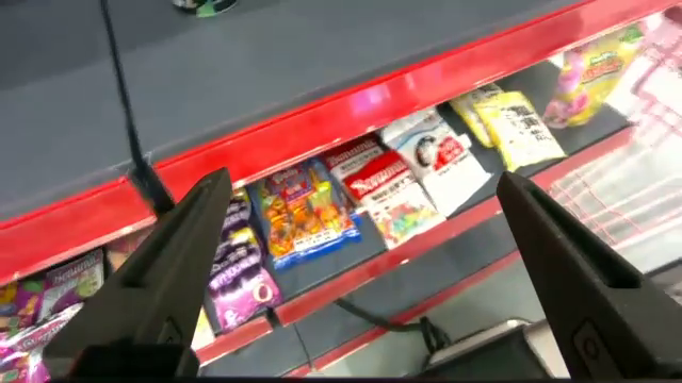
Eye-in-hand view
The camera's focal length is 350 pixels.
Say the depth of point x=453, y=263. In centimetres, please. about 105.0 cm
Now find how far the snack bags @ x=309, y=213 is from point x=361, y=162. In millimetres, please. about 154 mm
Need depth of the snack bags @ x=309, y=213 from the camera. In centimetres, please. about 65.5 cm
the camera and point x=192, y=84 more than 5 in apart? yep
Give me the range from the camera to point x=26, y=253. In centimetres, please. about 24.7 cm
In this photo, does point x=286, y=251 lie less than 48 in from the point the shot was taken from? yep
